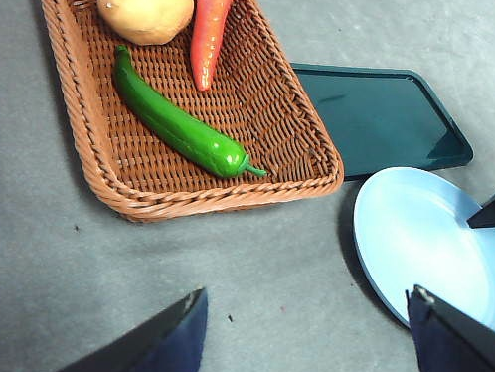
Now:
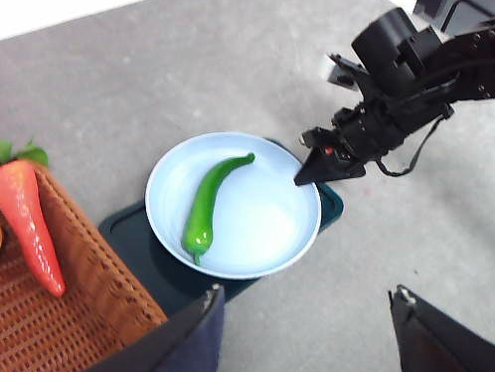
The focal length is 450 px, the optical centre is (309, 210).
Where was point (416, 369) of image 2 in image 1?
on the gripper
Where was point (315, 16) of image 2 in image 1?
[466, 9]
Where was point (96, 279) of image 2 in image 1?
[268, 93]
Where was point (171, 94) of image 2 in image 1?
[338, 4]
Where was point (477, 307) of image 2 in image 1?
out of view
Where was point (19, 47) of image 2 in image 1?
out of view
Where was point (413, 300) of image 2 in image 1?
on the gripper
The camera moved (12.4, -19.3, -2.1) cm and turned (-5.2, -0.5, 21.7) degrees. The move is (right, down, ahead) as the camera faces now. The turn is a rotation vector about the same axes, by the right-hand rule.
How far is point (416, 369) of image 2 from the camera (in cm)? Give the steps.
In image 1: it moves with the camera, so can't triangulate
Estimated depth ~ 11.0 cm
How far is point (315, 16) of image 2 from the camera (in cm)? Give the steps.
In image 1: (466, 9)
Lens distortion: small
Without the rotation = (466, 9) rotated by (5.2, 0.5, -21.7) degrees = (380, -90)
Shift in y = -90 - 16 = -106 px
Pixels from centre = -90 - 210 = -300 px
Depth = (focal length * move down - pixels from centre * move ahead) / shift = (450 * (-19.3) - (-300) * (-2.1)) / (-106) = (-8685 - 630) / (-106) = -9315 / (-106) = 87.9 cm
